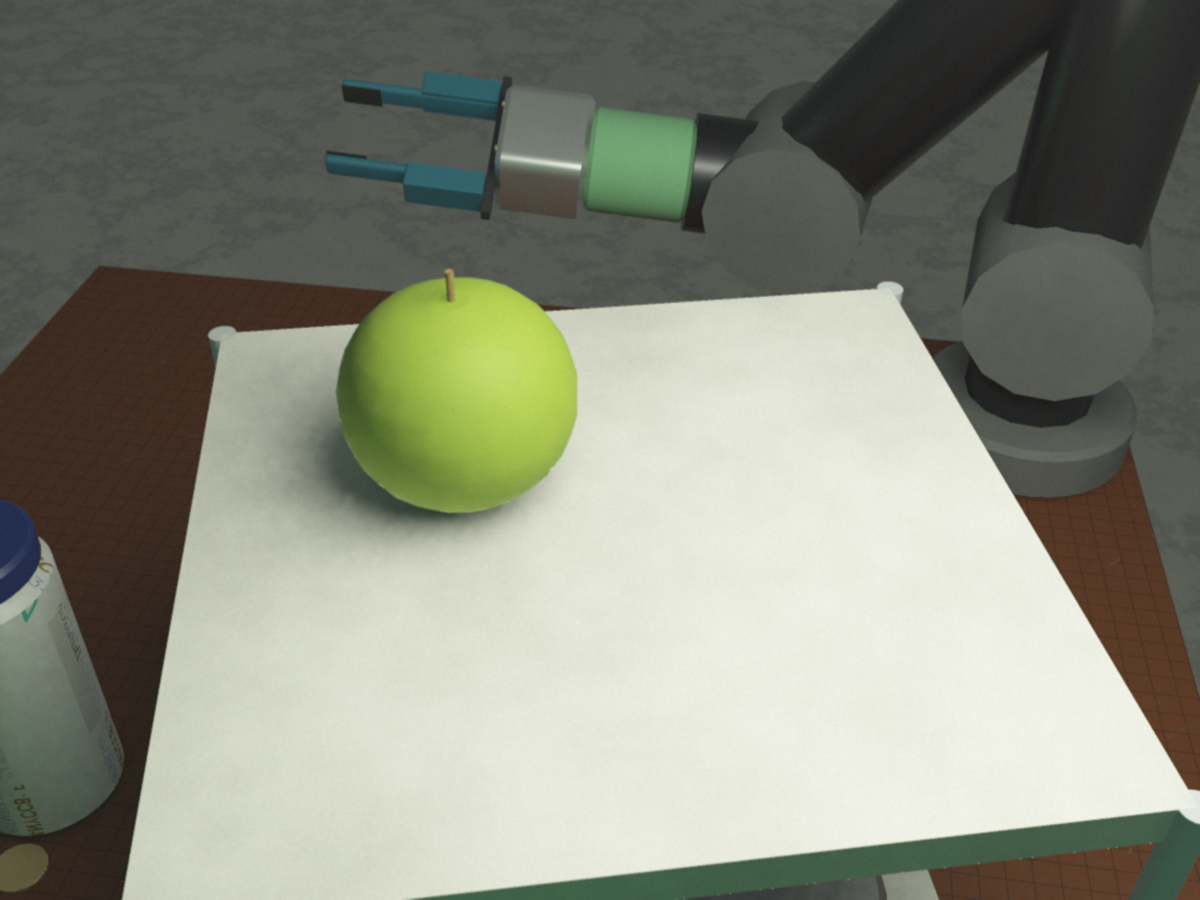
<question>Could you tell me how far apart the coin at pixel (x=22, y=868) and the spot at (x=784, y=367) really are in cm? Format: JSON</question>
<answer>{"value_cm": 39.3}</answer>
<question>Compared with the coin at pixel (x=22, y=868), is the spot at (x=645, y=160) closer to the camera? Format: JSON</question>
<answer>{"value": false}</answer>
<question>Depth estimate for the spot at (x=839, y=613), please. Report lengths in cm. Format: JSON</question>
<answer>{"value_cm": 38.2}</answer>
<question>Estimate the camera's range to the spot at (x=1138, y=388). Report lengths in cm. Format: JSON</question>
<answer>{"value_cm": 216.2}</answer>
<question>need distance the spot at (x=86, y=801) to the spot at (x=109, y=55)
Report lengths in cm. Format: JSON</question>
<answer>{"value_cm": 314.2}</answer>
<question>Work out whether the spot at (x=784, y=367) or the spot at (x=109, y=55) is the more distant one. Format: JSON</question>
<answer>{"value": "spot at (x=109, y=55)"}</answer>
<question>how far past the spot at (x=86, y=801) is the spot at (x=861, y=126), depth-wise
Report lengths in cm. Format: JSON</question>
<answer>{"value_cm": 16.0}</answer>
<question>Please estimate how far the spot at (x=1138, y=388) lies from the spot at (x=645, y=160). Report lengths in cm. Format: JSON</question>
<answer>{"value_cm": 164.0}</answer>
